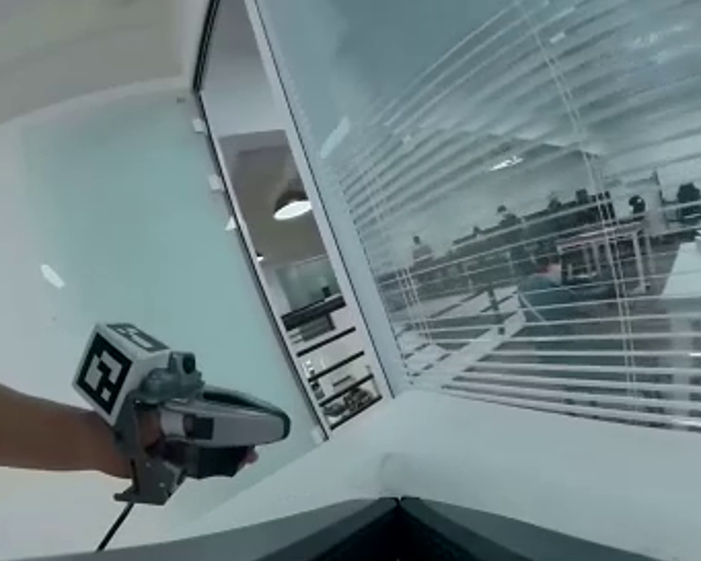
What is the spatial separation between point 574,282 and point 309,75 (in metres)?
0.675

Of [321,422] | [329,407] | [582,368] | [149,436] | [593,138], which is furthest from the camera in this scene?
[329,407]

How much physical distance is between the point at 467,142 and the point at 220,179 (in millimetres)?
1438

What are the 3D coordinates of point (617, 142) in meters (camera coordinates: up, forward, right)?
(0.161, 0.251, 0.266)

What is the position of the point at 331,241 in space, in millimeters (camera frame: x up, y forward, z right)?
(91, 740, -43)

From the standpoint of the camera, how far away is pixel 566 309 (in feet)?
1.112

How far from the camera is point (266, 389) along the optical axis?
57.55 inches

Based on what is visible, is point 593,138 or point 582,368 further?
point 582,368

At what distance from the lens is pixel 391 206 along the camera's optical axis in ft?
1.918

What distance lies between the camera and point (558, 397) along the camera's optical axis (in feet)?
1.168

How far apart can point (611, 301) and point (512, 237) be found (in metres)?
0.155

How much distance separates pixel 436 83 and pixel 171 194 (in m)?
1.408

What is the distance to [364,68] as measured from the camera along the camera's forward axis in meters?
0.533

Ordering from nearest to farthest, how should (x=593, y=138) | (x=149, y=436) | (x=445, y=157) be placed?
1. (x=149, y=436)
2. (x=593, y=138)
3. (x=445, y=157)

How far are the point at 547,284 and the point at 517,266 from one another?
2.03 inches

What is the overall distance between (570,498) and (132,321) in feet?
5.202

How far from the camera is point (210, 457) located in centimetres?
25.7

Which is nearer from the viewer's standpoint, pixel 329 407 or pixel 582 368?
pixel 582 368

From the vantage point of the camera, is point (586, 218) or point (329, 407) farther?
point (329, 407)

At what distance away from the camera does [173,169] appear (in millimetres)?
1465

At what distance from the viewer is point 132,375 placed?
0.225 metres

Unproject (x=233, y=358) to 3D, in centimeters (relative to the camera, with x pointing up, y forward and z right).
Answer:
(-35.1, 142.6, -56.2)

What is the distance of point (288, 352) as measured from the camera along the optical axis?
154.8 cm
